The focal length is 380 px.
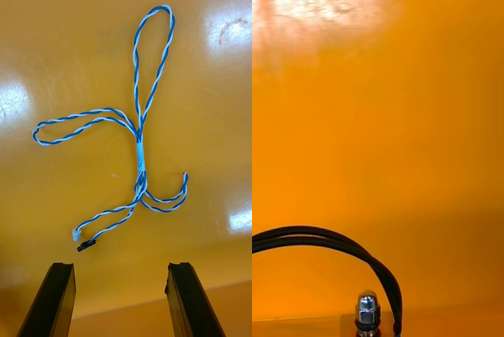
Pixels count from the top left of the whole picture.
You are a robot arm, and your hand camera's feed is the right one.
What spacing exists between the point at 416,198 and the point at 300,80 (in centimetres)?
7.4

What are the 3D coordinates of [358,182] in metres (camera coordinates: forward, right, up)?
(0.175, -0.009, -0.007)

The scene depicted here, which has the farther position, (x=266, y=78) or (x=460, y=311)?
(x=460, y=311)

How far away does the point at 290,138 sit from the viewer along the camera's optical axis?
0.553ft

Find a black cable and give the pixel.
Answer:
[266,244]

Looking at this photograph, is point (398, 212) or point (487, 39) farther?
point (398, 212)

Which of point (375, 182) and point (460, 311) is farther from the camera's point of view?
point (460, 311)

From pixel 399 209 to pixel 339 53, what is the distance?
2.92 inches

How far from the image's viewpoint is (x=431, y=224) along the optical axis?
18.2 centimetres

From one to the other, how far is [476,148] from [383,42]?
6.0 centimetres

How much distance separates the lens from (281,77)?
16.0 cm

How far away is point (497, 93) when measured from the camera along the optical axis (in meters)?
0.162

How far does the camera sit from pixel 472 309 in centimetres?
19.6

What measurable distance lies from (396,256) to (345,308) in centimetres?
4.2

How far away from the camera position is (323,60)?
15.8 cm

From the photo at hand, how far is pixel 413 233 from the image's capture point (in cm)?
18.3

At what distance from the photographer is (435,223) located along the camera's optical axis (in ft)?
0.596

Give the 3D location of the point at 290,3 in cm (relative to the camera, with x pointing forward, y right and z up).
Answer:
(15.1, -3.4, 6.4)
